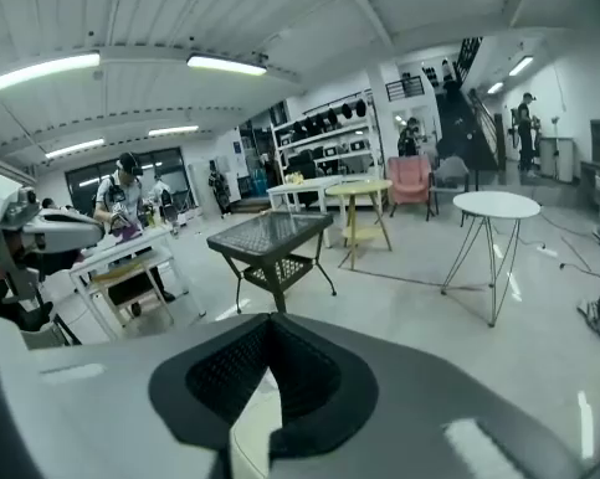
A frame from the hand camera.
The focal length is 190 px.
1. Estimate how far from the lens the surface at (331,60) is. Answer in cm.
Maybe 256.2 centimeters.
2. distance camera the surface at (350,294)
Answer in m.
The surface at (350,294) sits about 1.416 meters away.
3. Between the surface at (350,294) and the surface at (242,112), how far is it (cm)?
Around 499.8 centimeters, point to point.
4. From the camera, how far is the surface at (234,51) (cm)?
I'd say 177.3 centimeters.
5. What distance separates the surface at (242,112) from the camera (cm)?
412.9 centimeters or so.
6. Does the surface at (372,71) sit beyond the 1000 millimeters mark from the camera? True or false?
true
